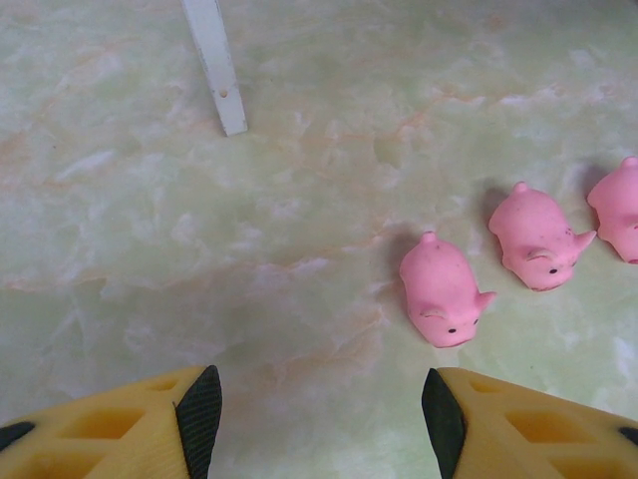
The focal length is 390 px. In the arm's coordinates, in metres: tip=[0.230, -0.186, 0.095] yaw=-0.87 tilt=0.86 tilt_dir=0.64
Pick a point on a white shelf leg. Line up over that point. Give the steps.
White shelf leg: pixel (214, 65)
Where the gripper would land: (309, 371)
Gap right in the picture ≈ -0.044 m
Gap up in the picture ≈ 0.114 m
Picture right, in the arm's axes = (cos(yaw), sin(yaw)) = (cos(-0.87), sin(-0.87)) = (0.645, -0.764)
Picture up, in the arm's axes = (-sin(yaw), cos(yaw)) = (0.764, 0.645)
Move = gap right × picture right + gap up × picture up = -0.044 × (0.645, -0.764) + 0.114 × (0.764, 0.645) = (0.059, 0.107) m
Target = tip + move = (0.230, -0.186) + (0.059, 0.107) = (0.289, -0.079) m
Distance to move = √(0.059² + 0.107²) = 0.122 m
Lined up before the move (within 0.02 m)? 0.122 ≥ 0.02, so no
